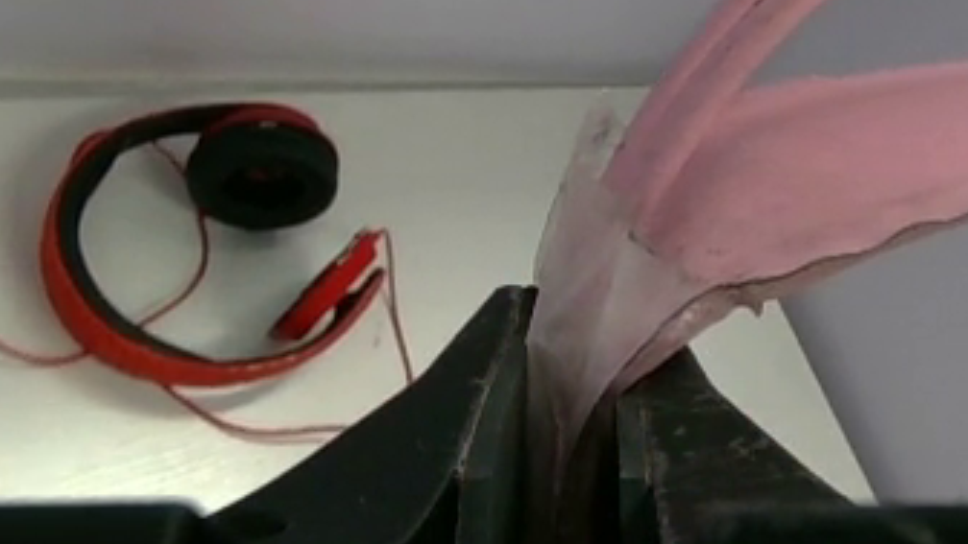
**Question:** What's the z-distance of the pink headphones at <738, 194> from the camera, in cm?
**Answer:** 12.4

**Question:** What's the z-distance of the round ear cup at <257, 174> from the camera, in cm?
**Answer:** 68.5

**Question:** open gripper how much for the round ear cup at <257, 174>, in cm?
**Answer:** 8.6

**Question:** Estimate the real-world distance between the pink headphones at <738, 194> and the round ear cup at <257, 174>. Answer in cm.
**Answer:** 60.8

